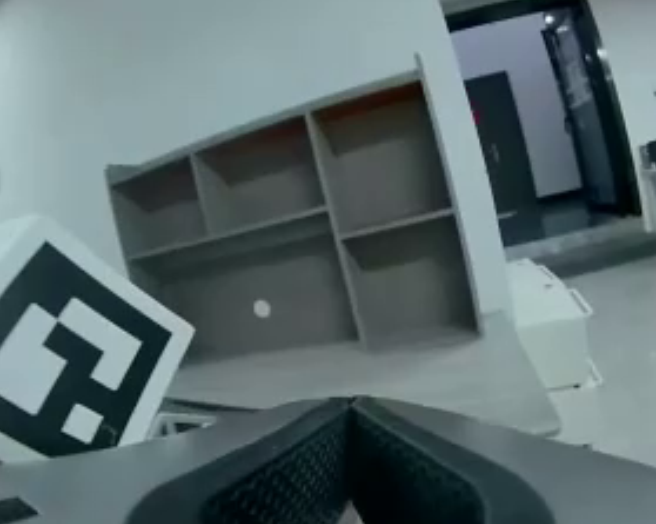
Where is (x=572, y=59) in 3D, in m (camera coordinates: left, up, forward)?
(-2.372, 1.938, 2.660)

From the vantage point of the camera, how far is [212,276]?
3.272 ft

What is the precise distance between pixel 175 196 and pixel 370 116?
1.960 feet

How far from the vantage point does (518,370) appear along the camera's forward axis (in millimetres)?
541

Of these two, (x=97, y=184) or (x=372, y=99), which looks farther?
(x=97, y=184)

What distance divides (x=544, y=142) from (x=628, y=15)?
152.3 centimetres

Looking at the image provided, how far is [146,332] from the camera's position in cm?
11.1

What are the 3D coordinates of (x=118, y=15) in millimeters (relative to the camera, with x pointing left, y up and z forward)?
(696, 770, 911)

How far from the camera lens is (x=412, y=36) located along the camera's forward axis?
28.29 inches

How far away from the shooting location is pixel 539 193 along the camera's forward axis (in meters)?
3.319

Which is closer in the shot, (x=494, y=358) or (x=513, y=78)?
(x=494, y=358)

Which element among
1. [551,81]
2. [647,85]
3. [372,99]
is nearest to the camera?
[372,99]

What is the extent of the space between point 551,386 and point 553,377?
37 mm

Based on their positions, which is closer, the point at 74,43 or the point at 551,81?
the point at 74,43

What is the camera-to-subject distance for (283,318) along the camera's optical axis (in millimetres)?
963

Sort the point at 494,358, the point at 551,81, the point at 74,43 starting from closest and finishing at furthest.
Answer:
the point at 494,358 < the point at 74,43 < the point at 551,81

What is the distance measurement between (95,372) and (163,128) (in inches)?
40.48

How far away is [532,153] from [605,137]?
31.32 inches

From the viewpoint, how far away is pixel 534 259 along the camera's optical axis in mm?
2808

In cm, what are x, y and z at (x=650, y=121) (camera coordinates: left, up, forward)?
(-286.4, 119.8, 228.9)

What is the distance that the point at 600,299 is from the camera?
2028 mm

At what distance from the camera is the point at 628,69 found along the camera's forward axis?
2.256m

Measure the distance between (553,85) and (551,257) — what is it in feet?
6.189
